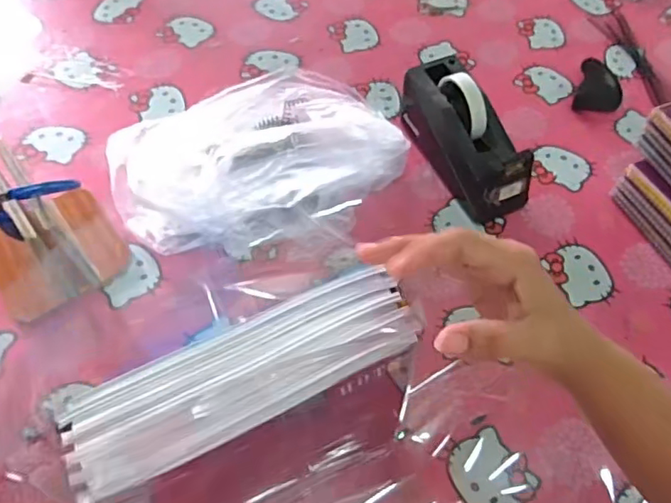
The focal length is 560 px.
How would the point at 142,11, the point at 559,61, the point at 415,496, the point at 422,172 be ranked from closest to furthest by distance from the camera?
the point at 415,496, the point at 422,172, the point at 559,61, the point at 142,11

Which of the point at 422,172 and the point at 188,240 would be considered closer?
the point at 188,240

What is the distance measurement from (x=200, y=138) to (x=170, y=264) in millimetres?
153

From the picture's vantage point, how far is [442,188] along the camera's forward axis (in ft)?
2.356

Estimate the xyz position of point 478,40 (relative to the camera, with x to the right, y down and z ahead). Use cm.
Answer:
(22.9, -33.8, 88.2)

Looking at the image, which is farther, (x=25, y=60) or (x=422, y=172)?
(x=25, y=60)

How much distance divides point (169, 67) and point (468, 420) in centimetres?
65.2

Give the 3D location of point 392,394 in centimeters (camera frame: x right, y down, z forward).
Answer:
(5.9, 14.7, 57.3)

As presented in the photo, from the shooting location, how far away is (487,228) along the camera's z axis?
2.247 ft

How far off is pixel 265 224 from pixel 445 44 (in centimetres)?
44.1

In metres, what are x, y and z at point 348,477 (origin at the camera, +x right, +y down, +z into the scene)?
(0.013, 0.215, 0.536)

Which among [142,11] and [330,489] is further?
[142,11]

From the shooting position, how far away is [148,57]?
868 millimetres

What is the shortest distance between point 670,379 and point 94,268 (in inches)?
25.20

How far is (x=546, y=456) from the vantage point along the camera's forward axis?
535mm

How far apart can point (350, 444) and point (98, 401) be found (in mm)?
285

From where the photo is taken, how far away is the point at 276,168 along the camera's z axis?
601mm

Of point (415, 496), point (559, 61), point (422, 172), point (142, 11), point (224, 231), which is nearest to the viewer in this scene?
point (415, 496)

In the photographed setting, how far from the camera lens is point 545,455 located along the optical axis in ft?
1.756

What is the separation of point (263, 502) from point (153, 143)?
0.412 metres

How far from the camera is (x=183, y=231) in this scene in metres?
0.641

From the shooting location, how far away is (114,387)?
334mm

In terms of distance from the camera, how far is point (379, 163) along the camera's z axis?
2.140 ft
